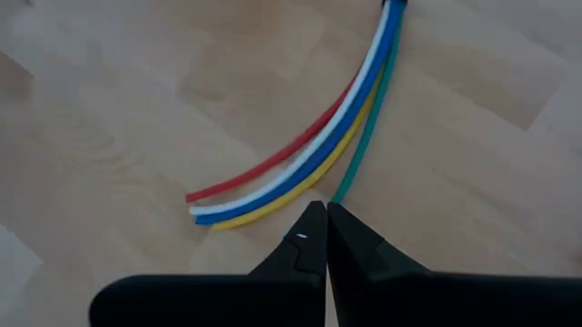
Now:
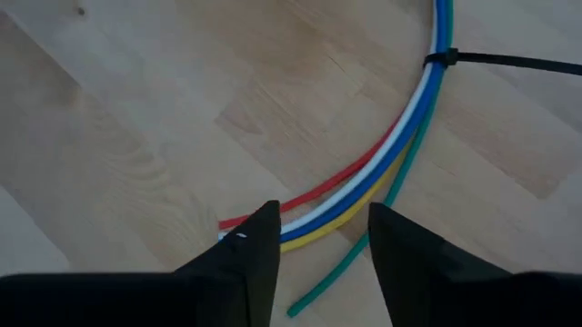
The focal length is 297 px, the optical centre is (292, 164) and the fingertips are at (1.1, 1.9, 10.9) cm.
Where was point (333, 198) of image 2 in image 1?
[301, 158]
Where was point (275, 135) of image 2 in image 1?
[238, 100]
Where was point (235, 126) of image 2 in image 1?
[197, 97]
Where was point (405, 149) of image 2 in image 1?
[371, 95]
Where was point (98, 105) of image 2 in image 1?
[54, 95]
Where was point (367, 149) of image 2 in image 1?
[334, 101]
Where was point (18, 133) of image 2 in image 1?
out of view
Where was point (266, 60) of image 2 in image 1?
[222, 25]
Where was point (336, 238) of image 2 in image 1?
[311, 195]
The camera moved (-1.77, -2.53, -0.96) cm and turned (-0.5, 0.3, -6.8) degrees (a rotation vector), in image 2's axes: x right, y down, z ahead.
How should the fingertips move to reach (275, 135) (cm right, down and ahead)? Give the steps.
Same point in image 1: (238, 100)
Lens distortion: small
Corrected for the turn = (238, 100) rotated by (0.5, -0.3, 6.8) degrees = (244, 91)
Disparity in y = 91 - 135 = -44 px
Pixels from centre = 91 - 164 = -73 px
Depth = (focal length × move down - pixels from centre × move ahead) / disparity = (297 × (-2.53) - (-73) × (-0.96)) / (-44) = (-751.41 - 70.08) / (-44) = -821.49 / (-44) = 18.7 cm
Right of the camera = (x - centre x) × depth / focal length = (275 - 292) × 18.7 / 297 = -1.1 cm
Down from the camera = (y - centre y) × depth / focal length = (135 - 164) × 18.7 / 297 = -1.8 cm
Offset = (right, down, depth) - fingertips = (-1.1, -1.8, 18.7) - (1.1, 1.9, 10.9) = (-2.2, -3.7, 7.8) cm
Between the fingers? no
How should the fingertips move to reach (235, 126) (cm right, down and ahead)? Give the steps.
Same point in image 1: (197, 97)
Lens distortion: small
Corrected for the turn = (197, 97) rotated by (0.5, -0.3, 6.8) degrees = (204, 83)
Disparity in y = 83 - 126 = -43 px
Pixels from centre = 83 - 164 = -81 px
Depth = (focal length × move down - pixels from centre × move ahead) / disparity = (297 × (-2.53) - (-81) × (-0.96)) / (-43) = (-751.41 - 77.76) / (-43) = -829.17 / (-43) = 19.3 cm
Right of the camera = (x - centre x) × depth / focal length = (235 - 292) × 19.3 / 297 = -3.7 cm
Down from the camera = (y - centre y) × depth / focal length = (126 - 164) × 19.3 / 297 = -2.5 cm
Offset = (right, down, depth) - fingertips = (-3.7, -2.5, 19.3) - (1.1, 1.9, 10.9) = (-4.8, -4.4, 8.4) cm
Between the fingers? no
